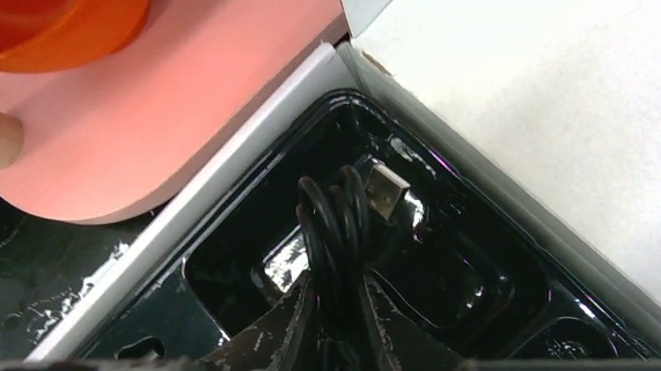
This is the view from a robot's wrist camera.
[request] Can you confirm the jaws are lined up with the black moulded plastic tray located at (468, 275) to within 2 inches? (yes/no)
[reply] no
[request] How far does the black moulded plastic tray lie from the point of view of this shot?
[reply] 7.3 inches
